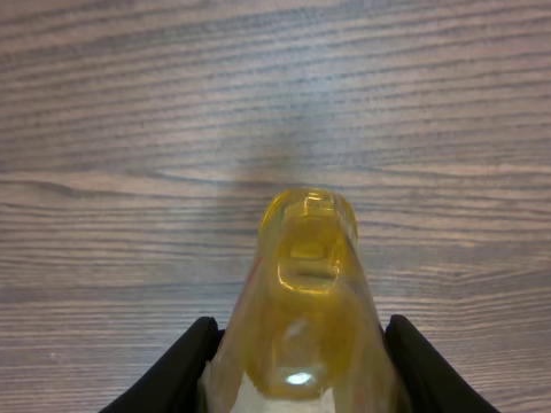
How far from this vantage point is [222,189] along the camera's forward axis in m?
0.236

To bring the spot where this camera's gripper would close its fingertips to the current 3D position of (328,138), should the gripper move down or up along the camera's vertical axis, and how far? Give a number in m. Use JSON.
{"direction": "up", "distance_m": 0.077}

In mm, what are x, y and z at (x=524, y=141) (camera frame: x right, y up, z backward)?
(164, 43, -237)

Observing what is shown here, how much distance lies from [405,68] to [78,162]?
21.0 centimetres

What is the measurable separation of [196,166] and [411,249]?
0.491ft

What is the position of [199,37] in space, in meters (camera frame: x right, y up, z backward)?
(-0.045, 0.101, -0.224)

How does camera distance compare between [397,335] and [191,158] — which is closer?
[397,335]

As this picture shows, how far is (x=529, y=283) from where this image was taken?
0.251 meters

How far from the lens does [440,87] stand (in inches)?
9.11

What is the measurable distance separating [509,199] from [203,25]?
0.225 metres

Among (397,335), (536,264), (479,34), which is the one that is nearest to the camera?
(397,335)

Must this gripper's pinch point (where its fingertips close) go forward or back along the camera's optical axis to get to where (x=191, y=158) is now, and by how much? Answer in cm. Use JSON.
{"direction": "forward", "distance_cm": 13.8}

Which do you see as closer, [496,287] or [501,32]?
[501,32]

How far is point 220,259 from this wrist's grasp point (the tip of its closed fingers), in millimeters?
152

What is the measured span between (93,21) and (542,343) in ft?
1.196

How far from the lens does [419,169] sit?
0.238m

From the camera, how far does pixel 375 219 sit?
24.1 cm

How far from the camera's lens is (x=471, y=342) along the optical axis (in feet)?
0.837

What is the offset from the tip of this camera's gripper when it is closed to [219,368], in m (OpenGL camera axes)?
(-0.014, 0.004, 0.025)

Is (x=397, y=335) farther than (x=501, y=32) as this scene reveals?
No

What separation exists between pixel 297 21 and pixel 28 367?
280 millimetres

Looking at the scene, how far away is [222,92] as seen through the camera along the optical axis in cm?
22.8

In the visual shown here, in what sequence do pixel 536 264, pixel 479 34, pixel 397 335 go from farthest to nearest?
1. pixel 536 264
2. pixel 479 34
3. pixel 397 335

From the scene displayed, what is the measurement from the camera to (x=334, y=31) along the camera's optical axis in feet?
0.740

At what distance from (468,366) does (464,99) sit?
185 millimetres

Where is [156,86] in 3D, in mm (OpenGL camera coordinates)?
(-71, 72, -227)

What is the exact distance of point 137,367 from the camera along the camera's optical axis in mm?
250
